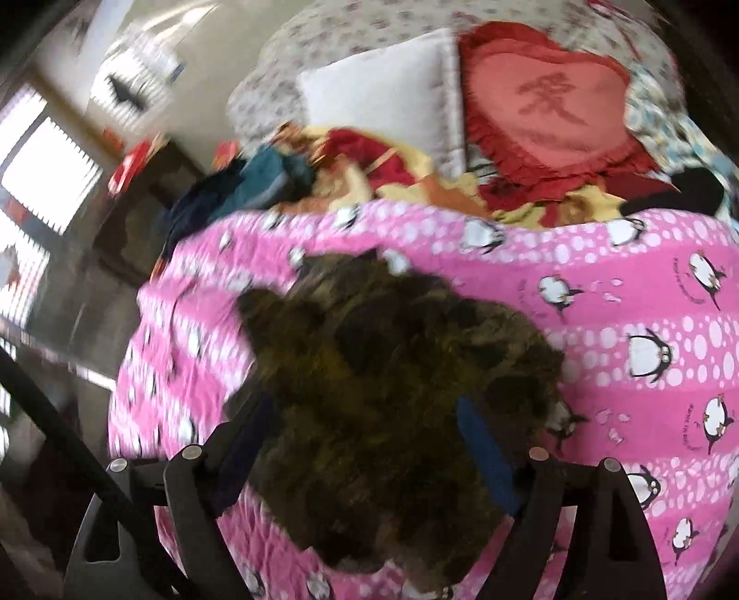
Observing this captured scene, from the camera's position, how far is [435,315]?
26.6 cm

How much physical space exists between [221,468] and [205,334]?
340mm

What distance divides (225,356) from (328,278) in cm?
20.1

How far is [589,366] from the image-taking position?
20.5 centimetres

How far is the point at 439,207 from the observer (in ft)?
1.08

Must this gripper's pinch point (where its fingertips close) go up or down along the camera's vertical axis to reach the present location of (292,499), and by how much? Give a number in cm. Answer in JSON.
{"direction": "down", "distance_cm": 5.5}

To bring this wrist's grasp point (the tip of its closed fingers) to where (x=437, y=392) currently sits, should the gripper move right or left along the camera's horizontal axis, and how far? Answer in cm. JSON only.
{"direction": "right", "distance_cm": 5.6}

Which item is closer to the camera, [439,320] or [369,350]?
[369,350]

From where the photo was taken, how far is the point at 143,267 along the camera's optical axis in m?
1.41

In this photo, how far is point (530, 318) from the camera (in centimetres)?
26.8

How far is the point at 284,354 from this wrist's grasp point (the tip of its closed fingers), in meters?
0.05

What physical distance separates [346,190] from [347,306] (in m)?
0.40

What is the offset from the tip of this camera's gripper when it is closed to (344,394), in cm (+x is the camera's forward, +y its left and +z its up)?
(2.6, 1.2, -0.7)

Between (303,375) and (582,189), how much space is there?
0.46 meters

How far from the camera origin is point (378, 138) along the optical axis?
443mm

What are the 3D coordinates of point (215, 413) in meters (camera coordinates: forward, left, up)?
(0.343, 0.210, -0.135)

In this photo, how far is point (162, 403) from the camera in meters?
0.40

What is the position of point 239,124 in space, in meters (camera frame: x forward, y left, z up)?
(0.734, 0.425, 0.658)

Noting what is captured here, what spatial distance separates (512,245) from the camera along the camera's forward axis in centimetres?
29.3

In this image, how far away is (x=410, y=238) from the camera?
33.4cm

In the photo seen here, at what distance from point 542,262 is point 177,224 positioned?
30.00 inches

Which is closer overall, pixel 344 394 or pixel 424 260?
pixel 344 394

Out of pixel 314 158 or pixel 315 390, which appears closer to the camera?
pixel 315 390

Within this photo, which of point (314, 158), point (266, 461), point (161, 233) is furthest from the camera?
point (161, 233)

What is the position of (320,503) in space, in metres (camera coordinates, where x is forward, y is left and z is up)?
(0.120, 0.022, -0.095)

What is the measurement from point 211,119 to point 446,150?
56.53 inches

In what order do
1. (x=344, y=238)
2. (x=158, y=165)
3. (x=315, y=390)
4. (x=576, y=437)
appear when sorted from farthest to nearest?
(x=158, y=165) → (x=344, y=238) → (x=576, y=437) → (x=315, y=390)
